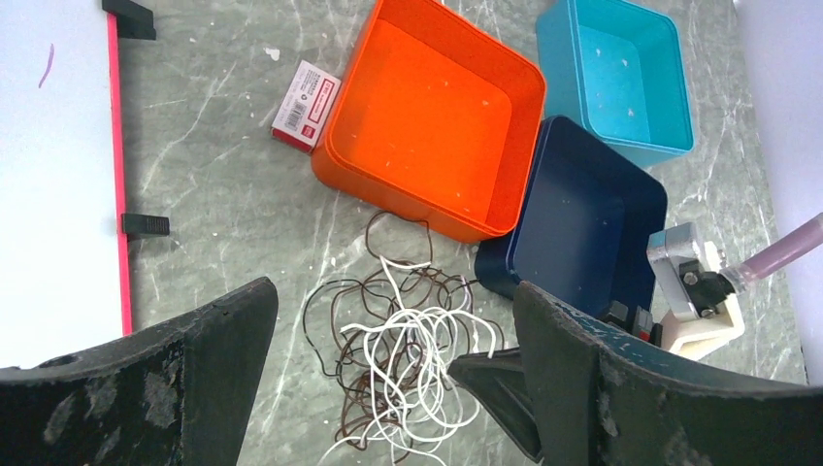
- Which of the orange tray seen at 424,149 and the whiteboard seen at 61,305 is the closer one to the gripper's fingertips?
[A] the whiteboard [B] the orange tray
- [A]
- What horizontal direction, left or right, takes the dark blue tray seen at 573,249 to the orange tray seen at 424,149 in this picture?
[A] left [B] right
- [A]
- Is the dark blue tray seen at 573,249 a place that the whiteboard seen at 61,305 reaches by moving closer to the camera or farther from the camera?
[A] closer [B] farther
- [B]
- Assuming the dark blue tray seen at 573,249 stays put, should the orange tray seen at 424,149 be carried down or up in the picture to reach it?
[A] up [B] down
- [B]
